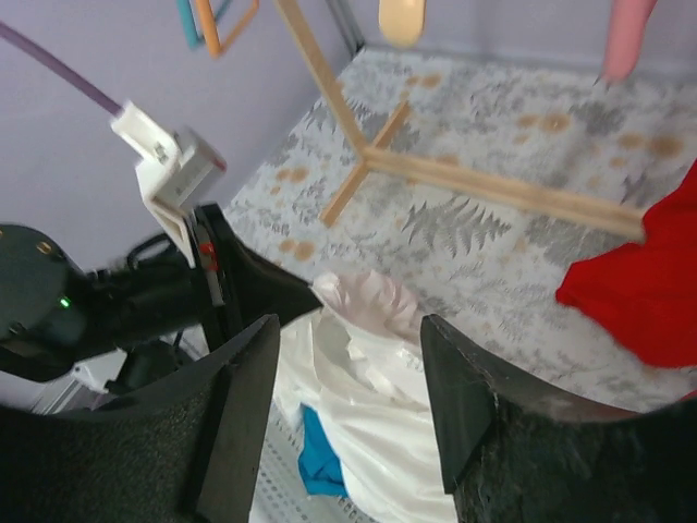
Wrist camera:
I'm trying to tell which is farther from the camera, the spot at pixel x=254, y=378 or the spot at pixel x=278, y=399. -> The spot at pixel x=278, y=399.
I'm trying to tell which is farther from the camera, the spot at pixel x=661, y=56 or the spot at pixel x=65, y=439. -> The spot at pixel x=661, y=56.
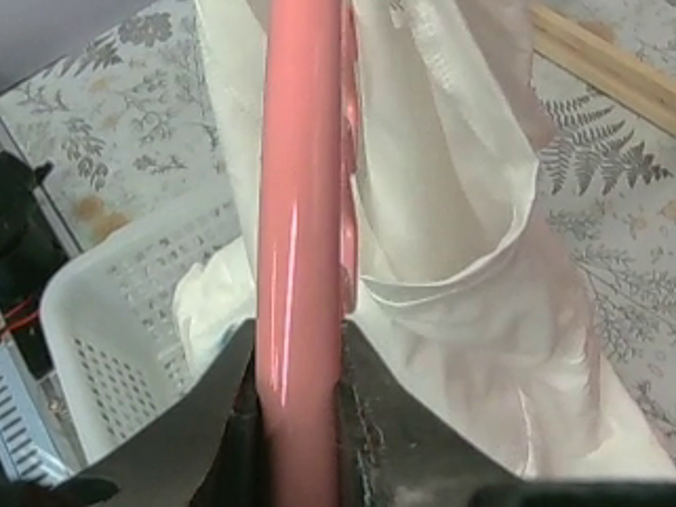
I'm trying to tell which is farther from the camera, the spot at pixel x=348, y=398 or the spot at pixel x=586, y=251. -> The spot at pixel x=586, y=251.
I'm trying to tell which is farther from the camera, the spot at pixel x=55, y=24 or the spot at pixel x=220, y=293. -> The spot at pixel x=55, y=24.
